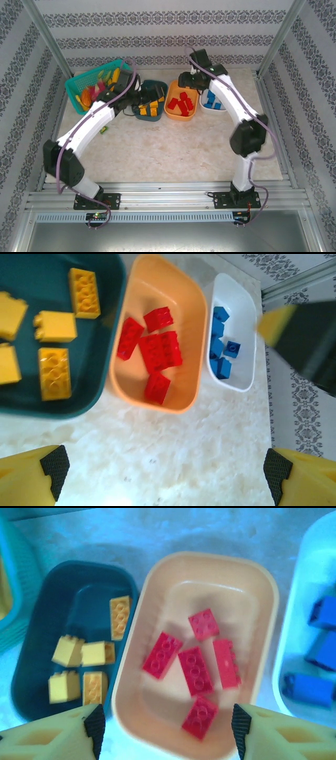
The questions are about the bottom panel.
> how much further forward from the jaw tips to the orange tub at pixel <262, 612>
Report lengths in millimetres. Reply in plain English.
In the pointing direction, the distance still to close between the jaws and the orange tub at pixel <262, 612> is 182 mm.
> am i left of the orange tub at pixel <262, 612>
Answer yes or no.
Yes.
